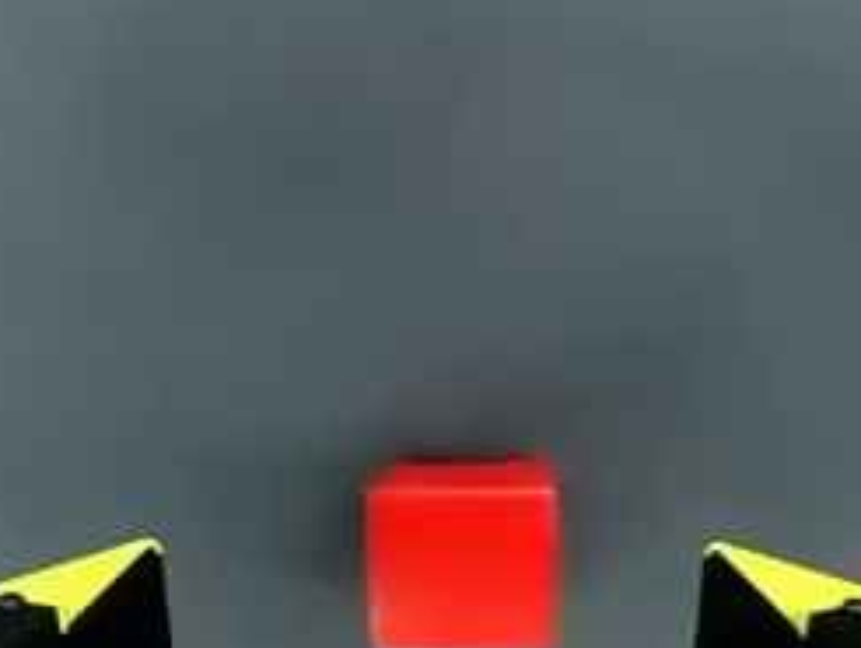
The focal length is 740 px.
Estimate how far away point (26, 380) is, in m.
0.159
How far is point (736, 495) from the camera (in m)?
0.138
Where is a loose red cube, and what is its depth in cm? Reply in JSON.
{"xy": [463, 551], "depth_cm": 11.4}
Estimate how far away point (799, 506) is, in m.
0.136
